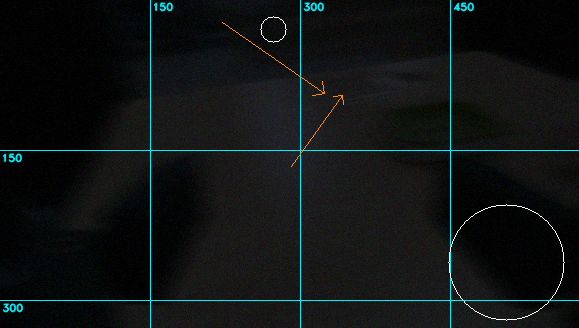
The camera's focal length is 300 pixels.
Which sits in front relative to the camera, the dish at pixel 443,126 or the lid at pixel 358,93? the dish
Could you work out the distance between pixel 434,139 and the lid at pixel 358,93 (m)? approximately 0.171 m
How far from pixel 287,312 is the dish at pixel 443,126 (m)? approximately 0.313 m
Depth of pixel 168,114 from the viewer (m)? approximately 0.500 m
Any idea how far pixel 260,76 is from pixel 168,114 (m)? approximately 1.165 m
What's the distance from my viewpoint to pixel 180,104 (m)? approximately 0.529 m
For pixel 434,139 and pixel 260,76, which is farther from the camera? pixel 260,76
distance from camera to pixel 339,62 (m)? approximately 1.627 m
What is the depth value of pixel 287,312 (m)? approximately 0.221 m
